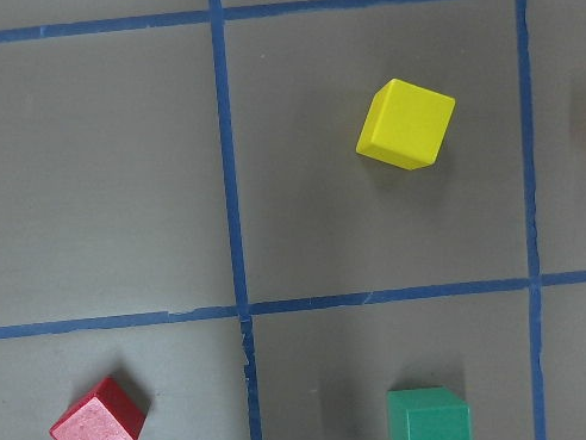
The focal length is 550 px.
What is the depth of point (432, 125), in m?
0.40
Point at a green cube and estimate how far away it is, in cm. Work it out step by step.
Location: (430, 420)
Edge pixels: (390, 432), (471, 425)
Apparent span = √((471 - 390)² + (432 - 425)²) = 81 px
Physical span ≈ 6.3 cm
Depth = focal length · physical span / apparent span = 550 · 6.3 / 81 = 42.8 cm
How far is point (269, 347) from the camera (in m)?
0.46
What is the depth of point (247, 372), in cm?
46.5
